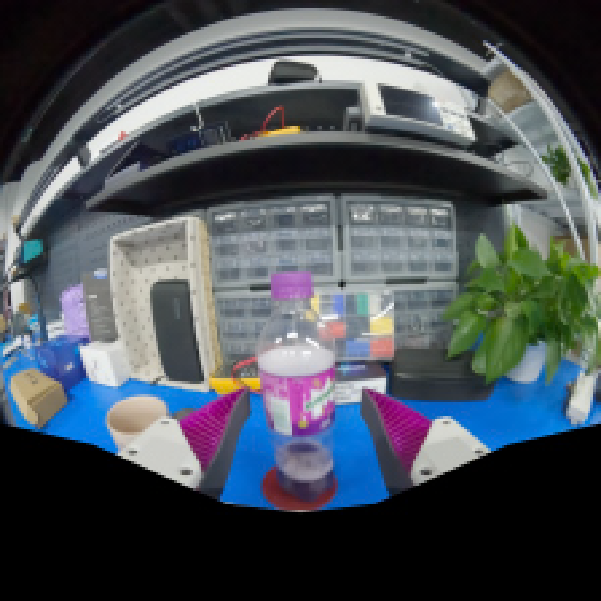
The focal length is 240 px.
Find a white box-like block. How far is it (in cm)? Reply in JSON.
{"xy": [108, 363], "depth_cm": 38.4}
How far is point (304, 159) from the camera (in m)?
0.38
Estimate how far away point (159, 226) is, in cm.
38.1
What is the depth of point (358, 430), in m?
0.31
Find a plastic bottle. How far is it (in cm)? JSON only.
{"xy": [296, 350], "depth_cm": 14.7}
